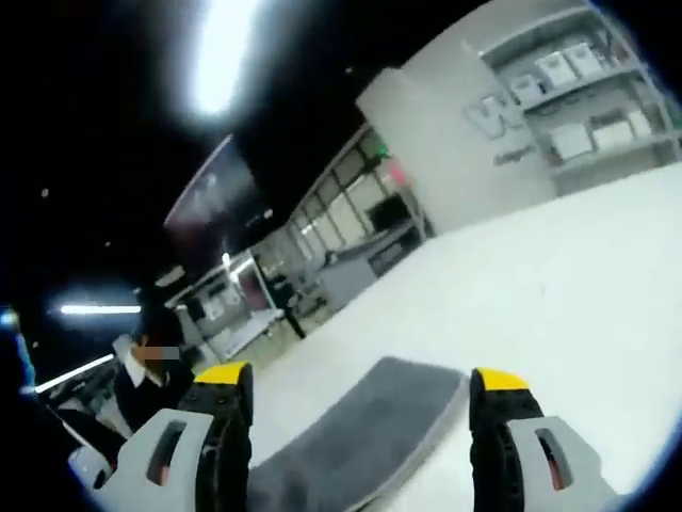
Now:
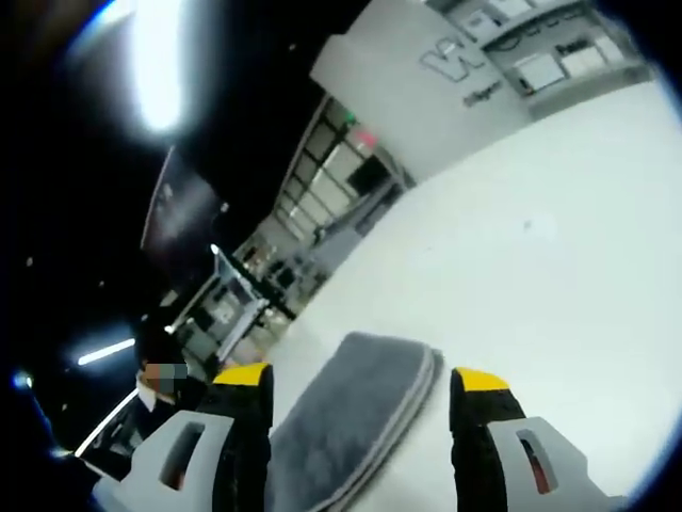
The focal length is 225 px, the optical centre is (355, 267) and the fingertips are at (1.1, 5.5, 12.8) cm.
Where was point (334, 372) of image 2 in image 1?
[370, 389]
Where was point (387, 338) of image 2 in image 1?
[424, 365]
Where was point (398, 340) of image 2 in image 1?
[434, 367]
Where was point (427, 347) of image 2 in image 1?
[463, 375]
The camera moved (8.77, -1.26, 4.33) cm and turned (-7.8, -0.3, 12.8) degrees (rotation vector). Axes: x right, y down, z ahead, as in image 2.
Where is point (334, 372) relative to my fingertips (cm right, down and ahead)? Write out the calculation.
Match in image 1: (370, 389)
Lens distortion: too large to triangulate
Depth by eye: about 28.8 cm
Right of the camera: about -3.0 cm
Down from the camera: about 14.7 cm
From the fingertips = (right, down, depth) - fingertips = (-3.0, 14.7, 28.8) - (1.1, 5.5, 12.8) = (-4.1, 9.2, 16.0) cm
Between the fingers? no
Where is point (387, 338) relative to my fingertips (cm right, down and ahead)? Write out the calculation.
Match in image 1: (424, 365)
Lens distortion: too large to triangulate
Depth by eye: about 26.8 cm
Right of the camera: about 3.9 cm
Down from the camera: about 8.9 cm
From the fingertips = (right, down, depth) - fingertips = (3.9, 8.9, 26.8) - (1.1, 5.5, 12.8) = (2.8, 3.4, 14.0) cm
Between the fingers? no
